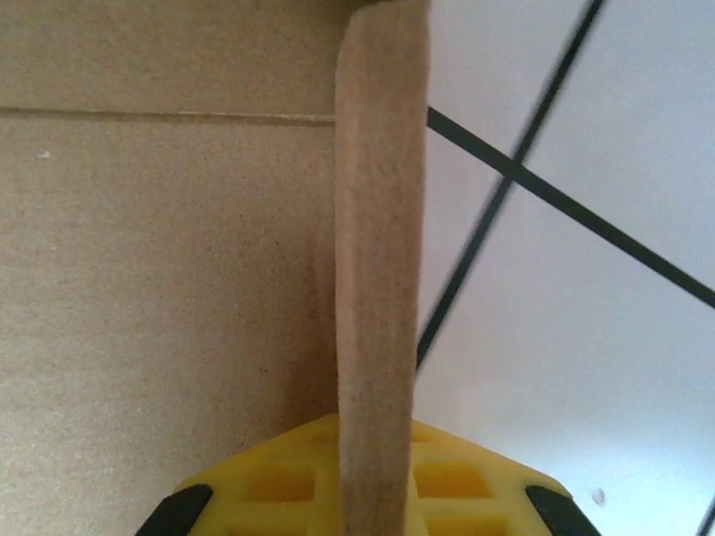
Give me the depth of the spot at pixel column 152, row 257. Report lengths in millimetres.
Approximately 84 millimetres.

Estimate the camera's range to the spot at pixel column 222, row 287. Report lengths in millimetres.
Looks like 87 millimetres.

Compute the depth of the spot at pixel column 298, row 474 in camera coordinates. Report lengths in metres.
It's 0.069 metres away.

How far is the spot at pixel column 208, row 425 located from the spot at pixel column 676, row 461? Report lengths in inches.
Straight line: 4.7 inches.

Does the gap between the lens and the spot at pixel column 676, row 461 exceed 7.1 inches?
No.

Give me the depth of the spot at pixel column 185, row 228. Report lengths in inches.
The camera is 3.3 inches from the spot at pixel column 185, row 228.

